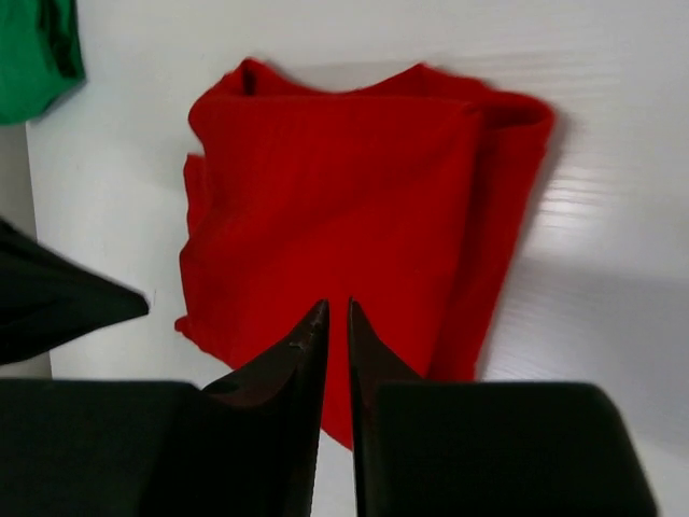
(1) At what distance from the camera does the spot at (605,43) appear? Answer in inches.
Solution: about 6.7 inches
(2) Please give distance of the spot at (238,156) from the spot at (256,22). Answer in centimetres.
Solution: about 9.5 centimetres
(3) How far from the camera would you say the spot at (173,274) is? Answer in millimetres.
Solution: about 389 millimetres
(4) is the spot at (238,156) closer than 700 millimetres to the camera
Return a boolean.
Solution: true
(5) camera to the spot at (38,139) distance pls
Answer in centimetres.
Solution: about 54.1 centimetres
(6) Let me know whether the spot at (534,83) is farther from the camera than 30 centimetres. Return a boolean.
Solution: false
